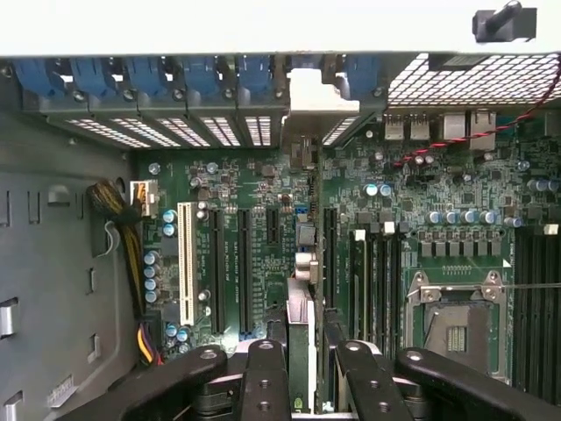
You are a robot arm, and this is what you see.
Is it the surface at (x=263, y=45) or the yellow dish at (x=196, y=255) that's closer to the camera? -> I don't see the yellow dish anywhere in the frame.
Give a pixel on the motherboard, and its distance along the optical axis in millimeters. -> (x=456, y=175), 252 millimetres
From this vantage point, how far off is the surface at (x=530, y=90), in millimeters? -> I'd estimate 184 millimetres.
